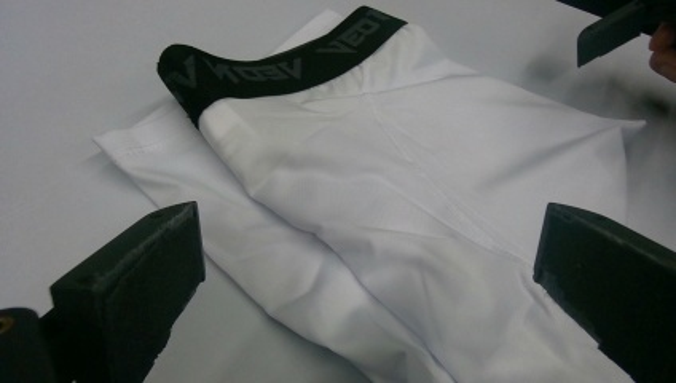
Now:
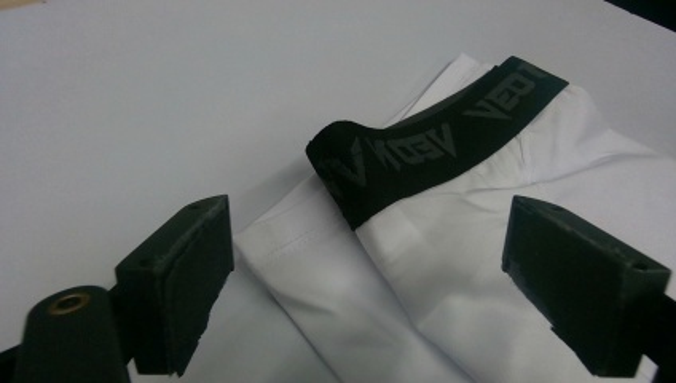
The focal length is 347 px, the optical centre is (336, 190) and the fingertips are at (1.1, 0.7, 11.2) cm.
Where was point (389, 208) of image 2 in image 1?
[217, 103]
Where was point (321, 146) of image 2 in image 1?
[165, 64]
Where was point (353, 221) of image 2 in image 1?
[193, 118]
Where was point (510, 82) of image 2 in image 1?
[360, 25]
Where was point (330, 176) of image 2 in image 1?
[174, 87]
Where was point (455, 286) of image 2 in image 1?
[280, 161]
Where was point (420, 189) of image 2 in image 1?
[252, 95]
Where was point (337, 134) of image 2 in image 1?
[175, 54]
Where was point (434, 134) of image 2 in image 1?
[285, 65]
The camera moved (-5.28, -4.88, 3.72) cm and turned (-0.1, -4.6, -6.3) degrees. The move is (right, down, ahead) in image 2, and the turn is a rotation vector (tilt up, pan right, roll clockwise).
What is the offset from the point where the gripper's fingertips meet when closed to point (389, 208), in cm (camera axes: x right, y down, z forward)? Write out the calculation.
In image 1: (217, 103)
Lens distortion: small
Corrected for the turn = (217, 103) rotated by (0.1, 4.6, 6.3) degrees = (257, 94)
Shift in x = 257 − 389 = -132 px
Pixels from centre = 257 − 336 = -79 px
Depth = (focal length × move right − pixels from centre × move ahead) ÷ shift = (347 × (-5.28) − (-79) × 3.72) ÷ (-132) = (-1832.16 − (-293.88)) ÷ (-132) = -1538.28 ÷ (-132) = 11.7 cm
Right of the camera = (x − centre x) × depth ÷ focal length = (389 − 336) × 11.7 ÷ 347 = 1.8 cm
Down from the camera = (y − centre y) × depth ÷ focal length = (208 − 190) × 11.7 ÷ 347 = 0.6 cm
Offset = (right, down, depth) − fingertips = (1.8, 0.6, 11.7) − (1.1, 0.7, 11.2) = (0.7, -0.1, 0.5) cm
Would closing now pinch that exact spot? yes
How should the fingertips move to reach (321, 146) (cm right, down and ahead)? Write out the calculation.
In image 1: (165, 64)
Lens distortion: small
Corrected for the turn = (165, 64) rotated by (0.1, 4.6, 6.3) degrees = (212, 52)
Shift in x = 212 − 321 = -109 px
Pixels from centre = 212 − 336 = -124 px
Depth = (focal length × move right − pixels from centre × move ahead) ÷ shift = (347 × (-5.28) − (-124) × 3.72) ÷ (-109) = (-1832.16 − (-461.28)) ÷ (-109) = -1370.88 ÷ (-109) = 12.6 cm
Right of the camera = (x − centre x) × depth ÷ focal length = (321 − 336) × 12.6 ÷ 347 = -0.5 cm
Down from the camera = (y − centre y) × depth ÷ focal length = (146 − 190) × 12.6 ÷ 347 = -1.6 cm
Offset = (right, down, depth) − fingertips = (-0.5, -1.6, 12.6) − (1.1, 0.7, 11.2) = (-1.6, -2.3, 1.4) cm
Would closing now pinch that exact spot? no
